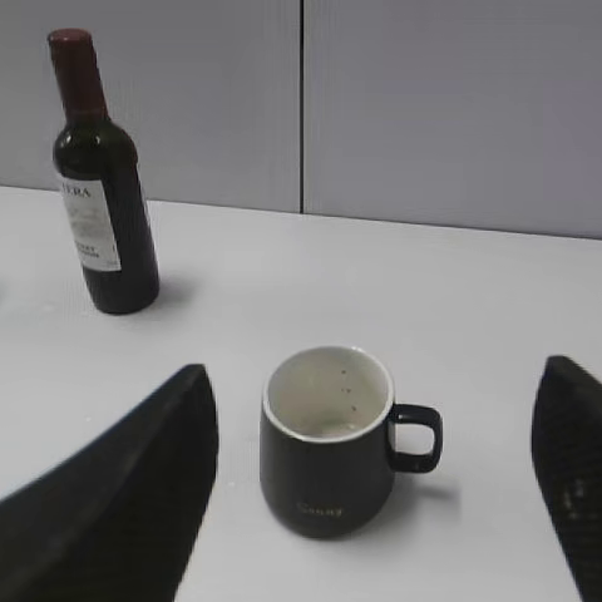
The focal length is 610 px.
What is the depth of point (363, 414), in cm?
42.7
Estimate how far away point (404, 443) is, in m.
0.45
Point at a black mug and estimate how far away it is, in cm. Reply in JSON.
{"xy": [335, 442], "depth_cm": 33.6}
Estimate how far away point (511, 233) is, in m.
0.67
